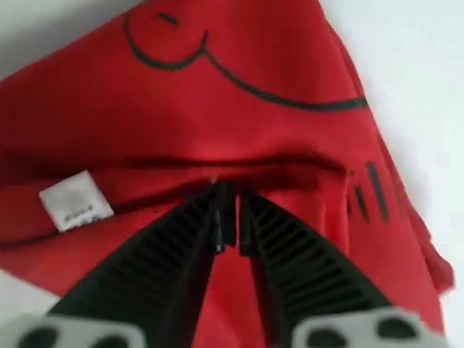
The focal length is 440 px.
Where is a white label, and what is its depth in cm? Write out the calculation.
Position in the image: (76, 201)
Edge pixels: (51, 216), (101, 191)
Apparent size = sqrt((101 - 51)^2 + (216 - 191)^2) = 56 px
Real size: about 1.8 cm
Depth = focal length * real size / apparent size = 440 * 1.8 / 56 = 14.1 cm
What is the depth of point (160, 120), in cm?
14.3
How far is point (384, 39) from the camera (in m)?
0.171
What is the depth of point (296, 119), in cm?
14.4
